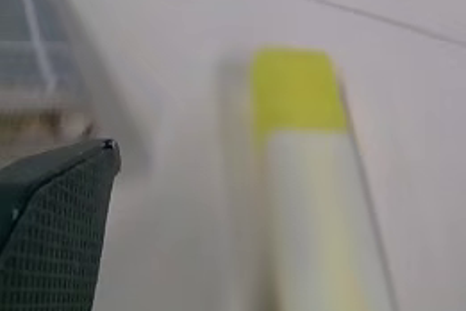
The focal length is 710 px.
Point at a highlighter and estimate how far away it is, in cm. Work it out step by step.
Position in the image: (324, 235)
Opposite edges: (266, 252), (377, 237)
Apparent span = sqrt((377 - 266)**2 + (252 - 237)**2) = 112 px
Physical span ~ 2.9 cm
Depth = focal length * physical span / apparent span = 710 * 2.9 / 112 = 18.4 cm
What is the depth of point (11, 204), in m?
0.071
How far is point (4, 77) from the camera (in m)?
0.173
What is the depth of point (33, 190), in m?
0.074
